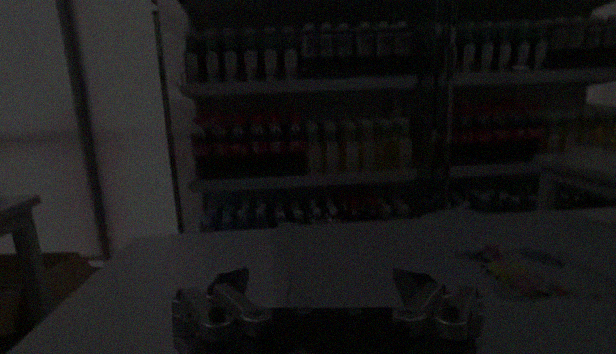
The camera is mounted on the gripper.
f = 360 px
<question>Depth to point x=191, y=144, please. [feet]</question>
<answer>~4.5 ft</answer>
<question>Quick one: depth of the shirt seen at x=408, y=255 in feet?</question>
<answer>~1.7 ft</answer>
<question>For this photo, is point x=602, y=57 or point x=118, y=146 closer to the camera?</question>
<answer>Point x=602, y=57</answer>
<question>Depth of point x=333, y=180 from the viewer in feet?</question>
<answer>~4.5 ft</answer>
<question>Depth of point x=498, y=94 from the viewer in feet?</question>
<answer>~5.7 ft</answer>
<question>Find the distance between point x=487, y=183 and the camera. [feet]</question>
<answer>~5.3 ft</answer>
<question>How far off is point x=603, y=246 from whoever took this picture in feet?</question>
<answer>~1.7 ft</answer>
